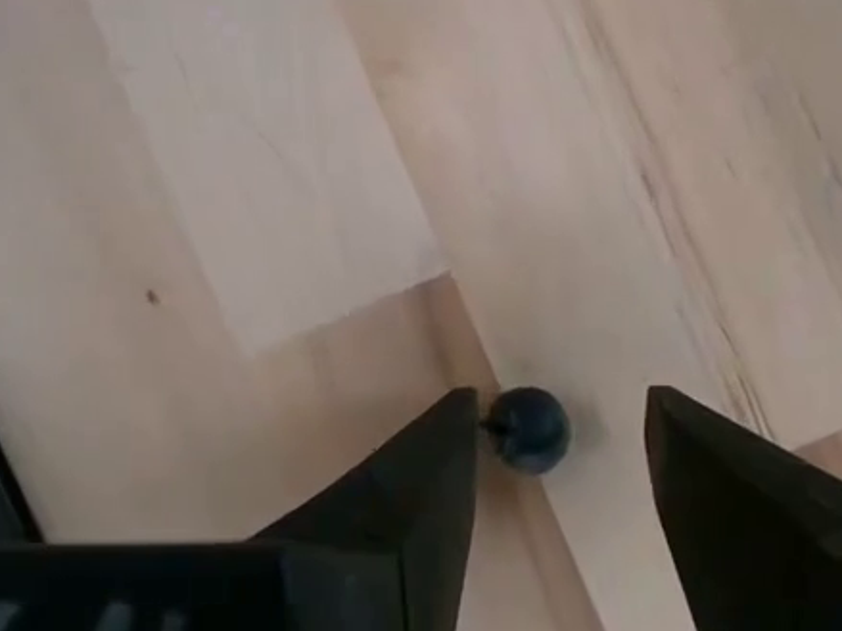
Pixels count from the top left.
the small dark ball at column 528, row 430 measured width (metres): 0.014
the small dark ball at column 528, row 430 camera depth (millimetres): 108
